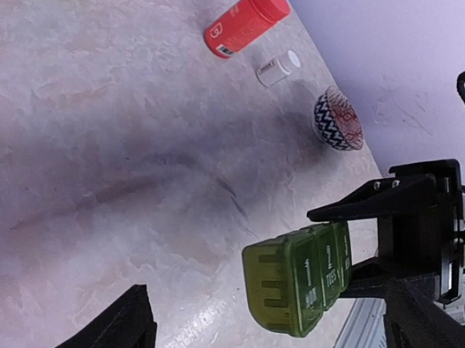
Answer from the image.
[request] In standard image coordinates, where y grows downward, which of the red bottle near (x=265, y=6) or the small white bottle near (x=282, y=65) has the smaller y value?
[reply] the red bottle
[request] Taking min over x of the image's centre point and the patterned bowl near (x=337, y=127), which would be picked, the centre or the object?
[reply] the centre
